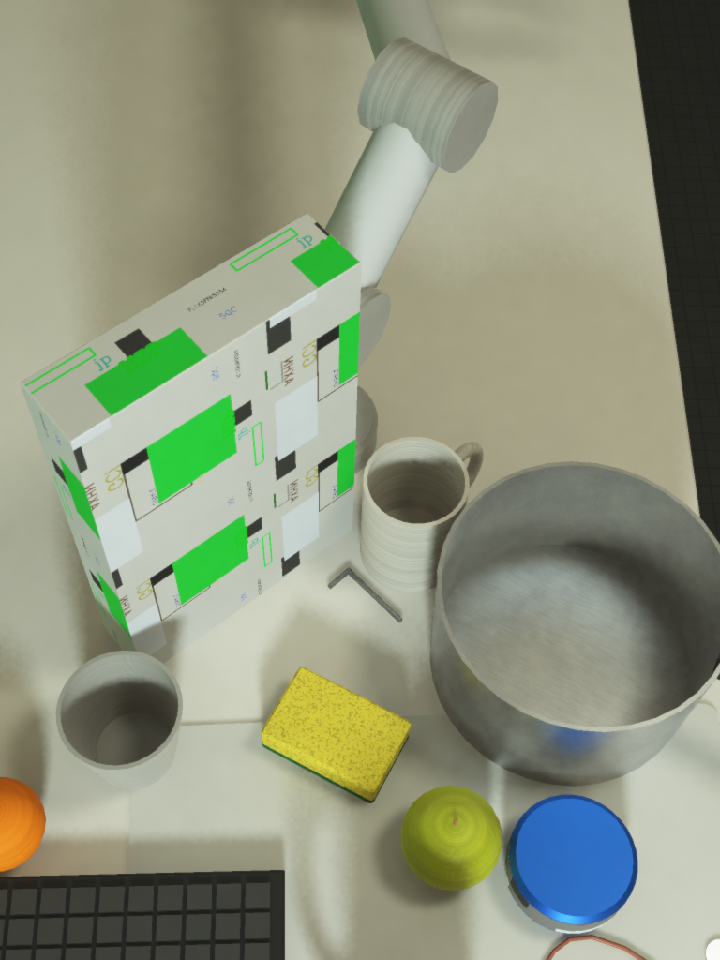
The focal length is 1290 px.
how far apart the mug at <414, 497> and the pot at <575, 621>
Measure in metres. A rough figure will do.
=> 0.15 m
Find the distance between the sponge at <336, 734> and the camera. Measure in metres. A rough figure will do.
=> 0.89 m
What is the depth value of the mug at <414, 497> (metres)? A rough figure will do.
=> 1.00 m
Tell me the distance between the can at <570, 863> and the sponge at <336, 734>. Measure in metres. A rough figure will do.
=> 0.18 m
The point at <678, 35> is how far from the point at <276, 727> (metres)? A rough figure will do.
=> 2.13 m
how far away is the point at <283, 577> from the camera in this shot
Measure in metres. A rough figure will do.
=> 0.98 m
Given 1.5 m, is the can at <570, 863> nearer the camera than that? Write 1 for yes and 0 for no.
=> 1
